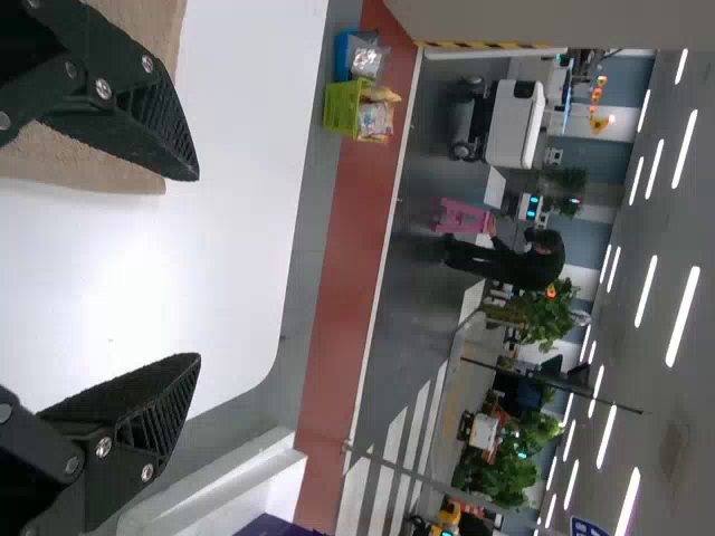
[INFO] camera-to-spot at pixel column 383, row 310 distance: 3.36 m.
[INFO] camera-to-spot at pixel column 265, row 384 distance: 2.03 m.
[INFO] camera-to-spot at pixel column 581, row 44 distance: 2.35 m.
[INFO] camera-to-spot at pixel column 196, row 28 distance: 0.32 m.
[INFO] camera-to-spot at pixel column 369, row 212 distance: 2.72 m.
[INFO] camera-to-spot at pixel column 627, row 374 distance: 7.39 m.
